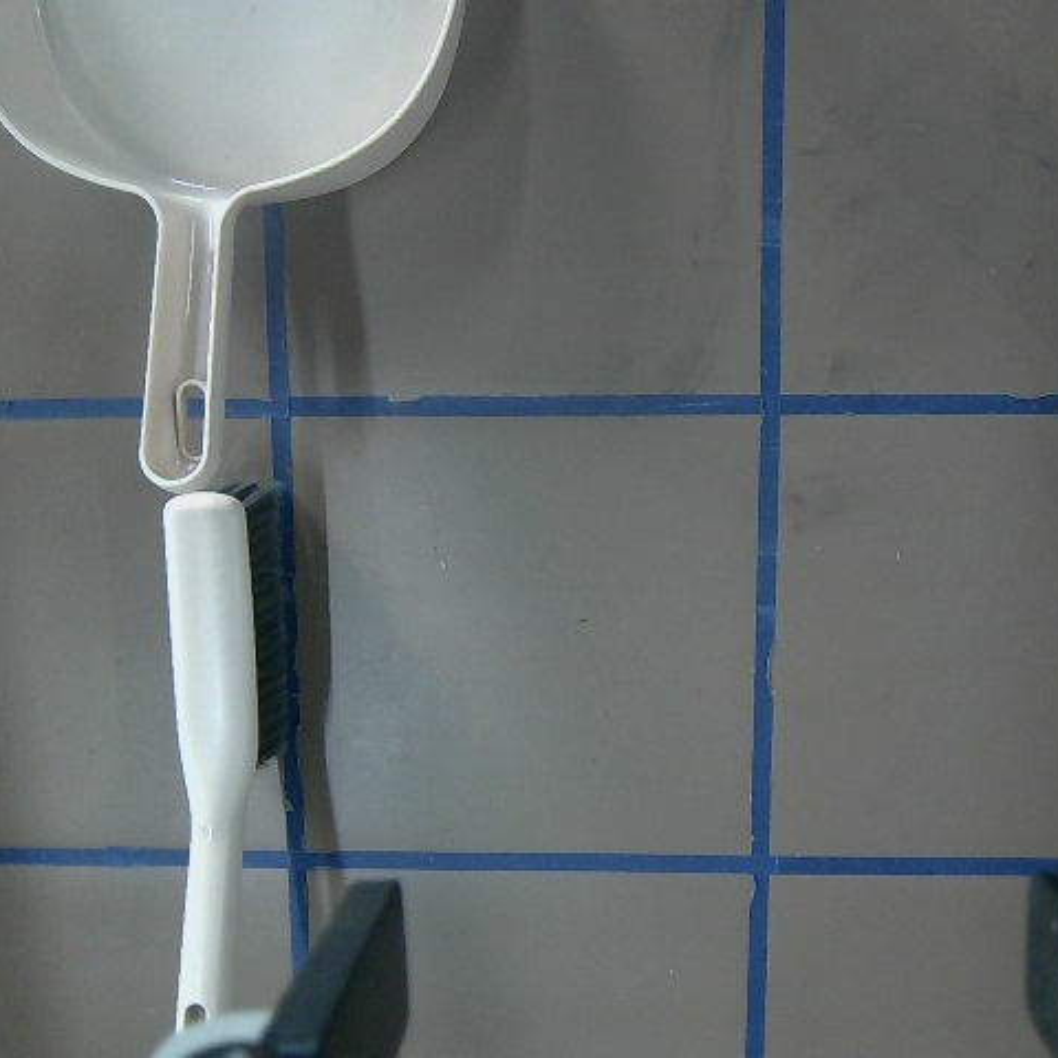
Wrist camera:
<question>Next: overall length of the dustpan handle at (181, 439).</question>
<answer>Measured along its longest side, the dustpan handle at (181, 439) is about 13.1 cm.</answer>
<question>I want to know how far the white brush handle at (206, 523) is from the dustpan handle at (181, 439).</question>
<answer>Going straight from the white brush handle at (206, 523) to the dustpan handle at (181, 439) covers 4.5 cm.</answer>
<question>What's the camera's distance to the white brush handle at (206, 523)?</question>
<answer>The distance from the camera to the white brush handle at (206, 523) is 46.1 cm.</answer>
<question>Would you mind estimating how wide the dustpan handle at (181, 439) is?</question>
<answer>The real width of the dustpan handle at (181, 439) is roughly 3.5 cm.</answer>
